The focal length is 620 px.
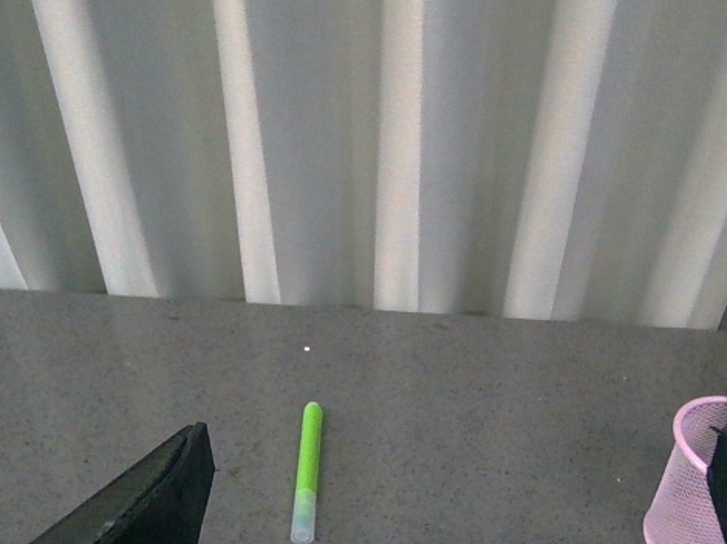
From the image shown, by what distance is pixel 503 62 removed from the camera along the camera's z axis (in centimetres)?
57.6

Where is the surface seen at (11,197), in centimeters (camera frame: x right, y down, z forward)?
(-36.4, -7.7, 66.5)

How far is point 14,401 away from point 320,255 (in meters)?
0.322

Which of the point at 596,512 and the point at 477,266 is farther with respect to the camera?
the point at 477,266

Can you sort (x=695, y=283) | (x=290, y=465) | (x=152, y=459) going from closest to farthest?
(x=152, y=459)
(x=290, y=465)
(x=695, y=283)

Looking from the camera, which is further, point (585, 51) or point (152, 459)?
point (585, 51)

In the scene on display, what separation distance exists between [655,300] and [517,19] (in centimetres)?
34.1

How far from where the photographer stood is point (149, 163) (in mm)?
647

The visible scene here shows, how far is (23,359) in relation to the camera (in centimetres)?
59.5

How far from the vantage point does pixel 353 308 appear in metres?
0.692

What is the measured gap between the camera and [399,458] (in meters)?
0.477

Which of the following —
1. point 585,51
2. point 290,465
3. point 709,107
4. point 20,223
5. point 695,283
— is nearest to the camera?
point 290,465

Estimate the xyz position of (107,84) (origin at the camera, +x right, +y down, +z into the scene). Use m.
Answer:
(-0.234, -0.171, 0.591)

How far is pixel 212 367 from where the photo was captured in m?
0.588

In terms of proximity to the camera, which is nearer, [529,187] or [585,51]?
[585,51]

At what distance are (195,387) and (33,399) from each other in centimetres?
13.6

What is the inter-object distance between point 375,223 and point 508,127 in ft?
0.541

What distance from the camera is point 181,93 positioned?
63.3 centimetres

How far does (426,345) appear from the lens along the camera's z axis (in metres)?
0.627

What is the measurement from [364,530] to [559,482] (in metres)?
0.156

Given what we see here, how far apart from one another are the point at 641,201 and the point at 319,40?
0.364 meters

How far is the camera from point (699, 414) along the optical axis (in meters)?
0.390

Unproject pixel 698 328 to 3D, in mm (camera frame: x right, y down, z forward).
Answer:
(376, 63, 667)
